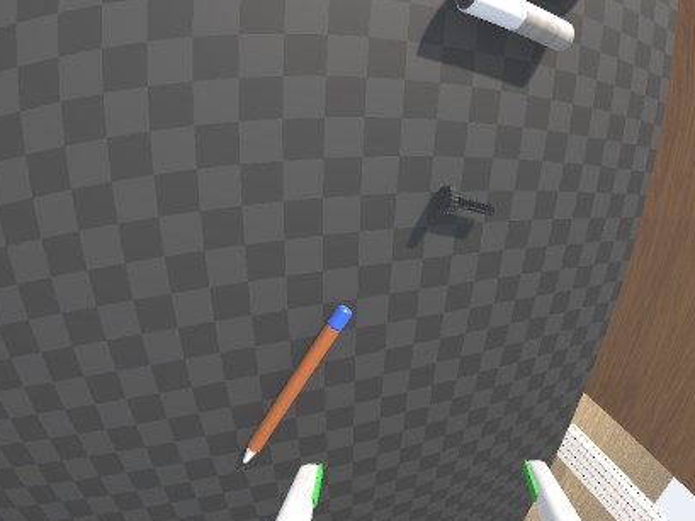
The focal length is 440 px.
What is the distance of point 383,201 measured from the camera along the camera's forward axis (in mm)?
217

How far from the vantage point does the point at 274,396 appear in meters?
0.242

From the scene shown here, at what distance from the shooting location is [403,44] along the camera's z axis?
0.617ft

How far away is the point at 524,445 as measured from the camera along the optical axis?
36.5 centimetres

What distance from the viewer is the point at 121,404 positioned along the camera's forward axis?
0.685 feet

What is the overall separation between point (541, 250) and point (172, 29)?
0.245m

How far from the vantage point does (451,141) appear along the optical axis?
0.216 metres

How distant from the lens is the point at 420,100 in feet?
0.664

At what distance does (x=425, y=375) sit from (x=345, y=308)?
86 millimetres

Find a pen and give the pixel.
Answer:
(298, 380)

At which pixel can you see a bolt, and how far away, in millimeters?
[451,201], 214 millimeters

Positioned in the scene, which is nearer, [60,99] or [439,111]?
[60,99]

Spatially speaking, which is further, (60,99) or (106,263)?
(106,263)

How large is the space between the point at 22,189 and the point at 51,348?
80mm

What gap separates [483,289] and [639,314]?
559 mm

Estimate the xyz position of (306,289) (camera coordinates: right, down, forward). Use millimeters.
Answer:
(-21, 15, 222)

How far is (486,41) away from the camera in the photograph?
7.85 inches

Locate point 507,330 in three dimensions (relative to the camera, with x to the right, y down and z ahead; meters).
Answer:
(0.111, 0.047, 0.287)

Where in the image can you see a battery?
(514,14)
